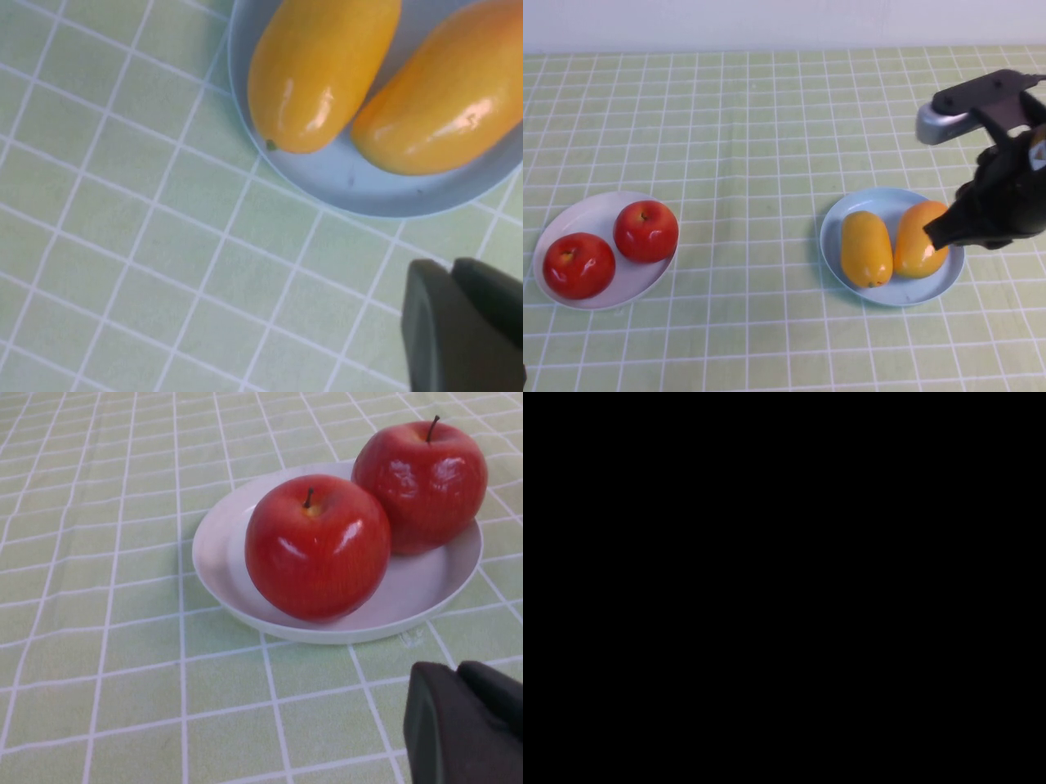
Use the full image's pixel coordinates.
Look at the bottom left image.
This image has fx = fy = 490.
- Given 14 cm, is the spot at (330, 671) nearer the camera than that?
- no
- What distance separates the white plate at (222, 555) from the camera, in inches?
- ~13.8 in
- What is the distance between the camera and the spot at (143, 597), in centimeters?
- ~33.5 cm
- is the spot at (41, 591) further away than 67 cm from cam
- no
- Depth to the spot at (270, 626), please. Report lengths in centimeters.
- ~27.6 cm
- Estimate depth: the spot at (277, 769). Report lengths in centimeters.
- ~23.4 cm
